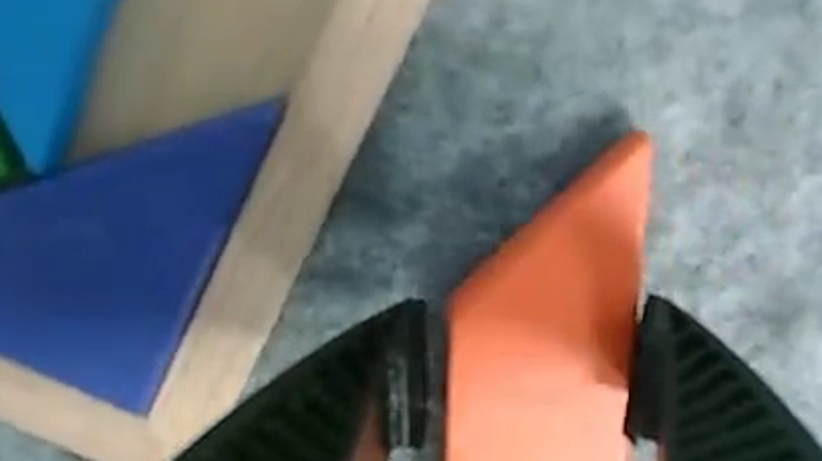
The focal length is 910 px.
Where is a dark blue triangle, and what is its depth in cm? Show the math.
Location: (71, 274)
Opposite edges: (48, 179), (127, 409)
Size in the image = sqrt((127 - 48)^2 + (409 - 179)^2) = 243 px
Real size ≈ 3.3 cm
Distance from the camera = focal length * real size / size in the image = 910 * 3.3 / 243 = 12.4 cm
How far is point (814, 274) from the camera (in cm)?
12.5
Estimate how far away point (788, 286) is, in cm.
12.5
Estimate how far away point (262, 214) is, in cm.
11.7
